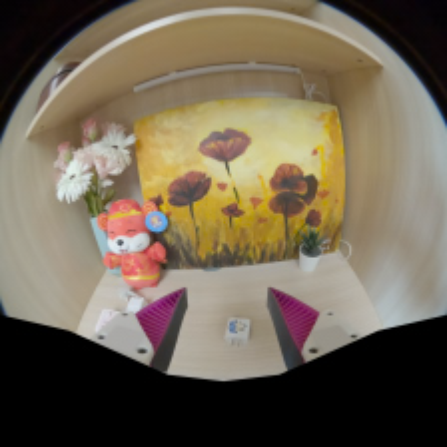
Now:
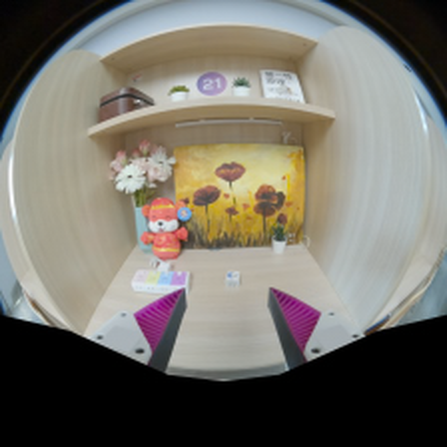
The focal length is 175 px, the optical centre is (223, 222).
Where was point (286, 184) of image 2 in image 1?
[319, 162]
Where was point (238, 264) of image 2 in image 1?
[247, 297]
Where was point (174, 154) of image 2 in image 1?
[135, 131]
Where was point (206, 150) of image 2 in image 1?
[182, 115]
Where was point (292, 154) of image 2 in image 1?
[323, 116]
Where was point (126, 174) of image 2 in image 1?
[69, 174]
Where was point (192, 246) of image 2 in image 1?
[177, 266]
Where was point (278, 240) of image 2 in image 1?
[308, 253]
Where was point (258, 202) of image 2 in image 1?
[276, 193]
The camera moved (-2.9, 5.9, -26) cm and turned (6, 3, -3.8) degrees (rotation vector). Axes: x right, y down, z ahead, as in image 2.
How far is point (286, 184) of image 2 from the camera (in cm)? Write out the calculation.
In image 1: (319, 162)
Lens distortion: too large to triangulate
Estimated depth ≈ 62.2 cm
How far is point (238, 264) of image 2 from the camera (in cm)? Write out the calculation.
In image 1: (247, 297)
Lens distortion: too large to triangulate
Estimated depth ≈ 60.5 cm
